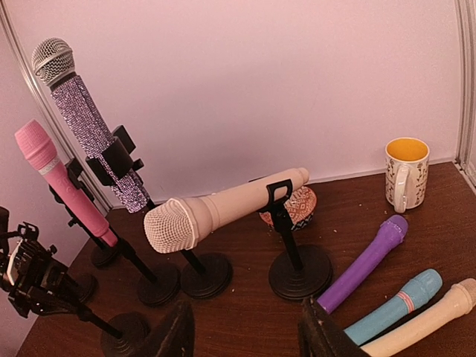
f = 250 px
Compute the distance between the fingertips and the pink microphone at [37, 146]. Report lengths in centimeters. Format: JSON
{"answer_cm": 31.7}
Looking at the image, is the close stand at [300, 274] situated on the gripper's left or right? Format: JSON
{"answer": "right"}
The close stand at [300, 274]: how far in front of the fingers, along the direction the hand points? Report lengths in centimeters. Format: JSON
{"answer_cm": 23.2}
